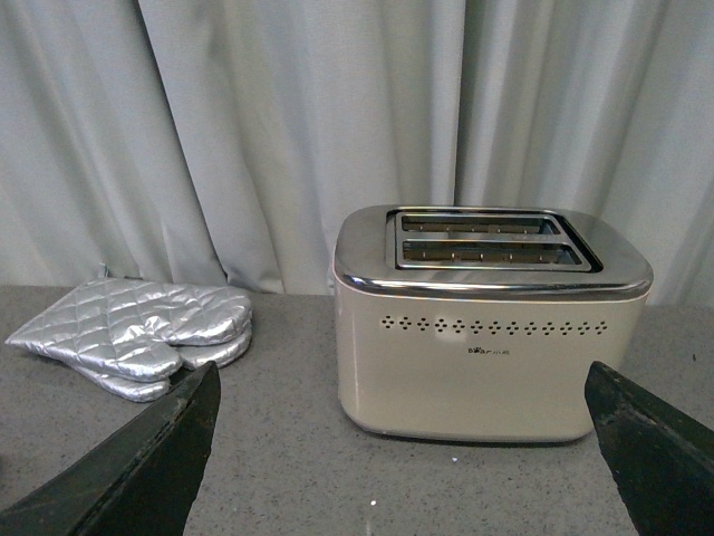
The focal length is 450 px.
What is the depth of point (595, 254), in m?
0.349
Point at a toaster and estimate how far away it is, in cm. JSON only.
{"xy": [476, 315], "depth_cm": 32.4}
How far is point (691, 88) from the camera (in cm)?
48.4
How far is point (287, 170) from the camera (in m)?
0.563
